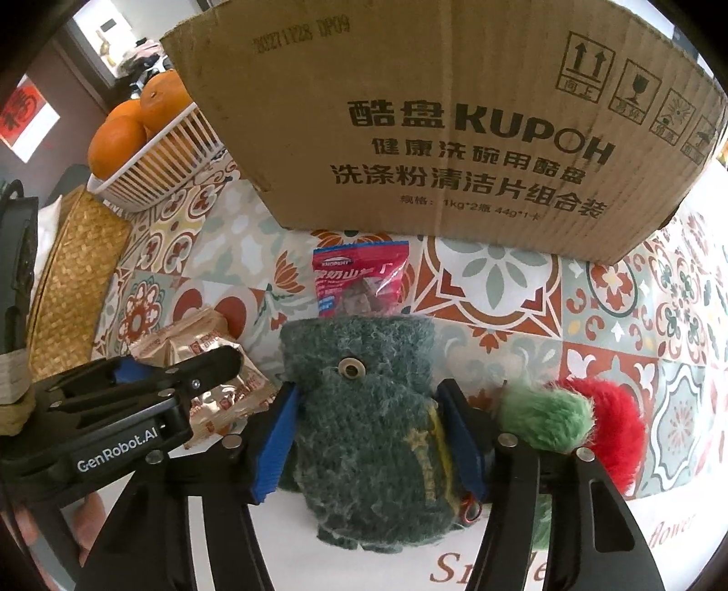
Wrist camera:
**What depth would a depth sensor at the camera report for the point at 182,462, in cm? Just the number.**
6.3

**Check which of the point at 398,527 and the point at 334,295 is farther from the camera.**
point at 334,295

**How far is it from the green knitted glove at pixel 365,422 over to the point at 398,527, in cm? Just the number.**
5.1

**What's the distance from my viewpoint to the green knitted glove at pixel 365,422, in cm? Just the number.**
9.6

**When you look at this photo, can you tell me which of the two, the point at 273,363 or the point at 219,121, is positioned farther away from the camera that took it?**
point at 273,363

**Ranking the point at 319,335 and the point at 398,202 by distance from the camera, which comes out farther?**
point at 398,202

